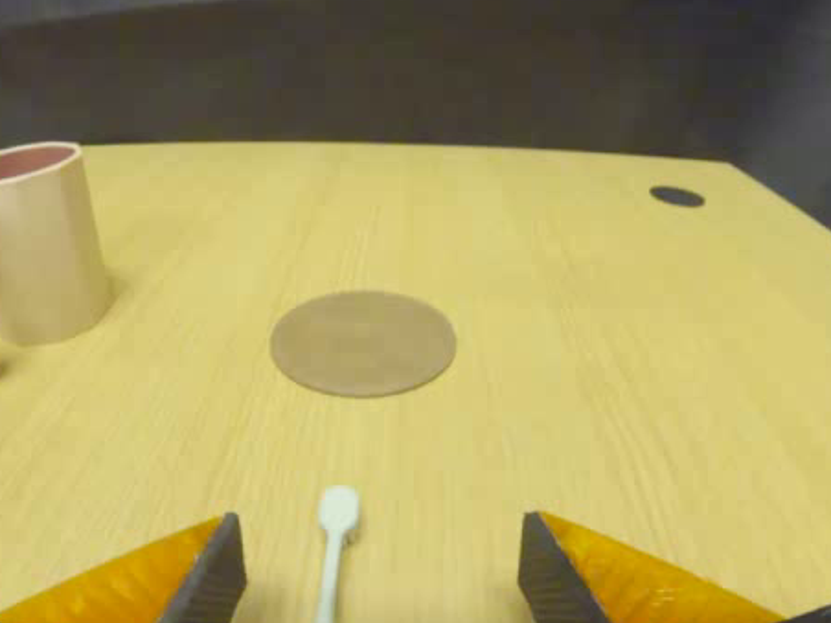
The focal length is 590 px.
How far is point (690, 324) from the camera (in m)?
0.31
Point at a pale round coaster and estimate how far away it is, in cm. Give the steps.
Position in the image: (363, 344)
Edge pixels: (271, 343), (455, 343)
Size in the image = 455 - 271 = 184 px
Physical size ~ 9.2 cm
Distance from the camera = focal length * physical size / size in the image = 590 * 9.2 / 184 = 29.5 cm
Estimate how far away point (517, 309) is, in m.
0.33
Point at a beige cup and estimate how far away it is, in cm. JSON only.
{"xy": [11, 228], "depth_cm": 24.5}
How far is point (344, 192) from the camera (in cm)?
50.5
